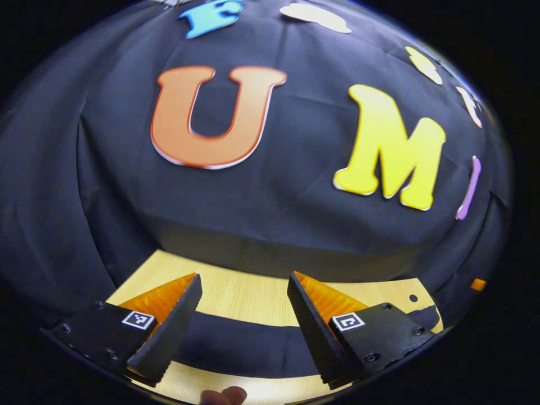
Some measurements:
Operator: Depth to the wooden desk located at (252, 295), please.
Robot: 43.2 centimeters
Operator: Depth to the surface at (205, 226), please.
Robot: 41.0 centimeters
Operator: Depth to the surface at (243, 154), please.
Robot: 36.6 centimeters
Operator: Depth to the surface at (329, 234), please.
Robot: 42.2 centimeters
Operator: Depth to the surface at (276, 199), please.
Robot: 39.6 centimeters
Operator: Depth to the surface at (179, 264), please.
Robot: 46.9 centimeters
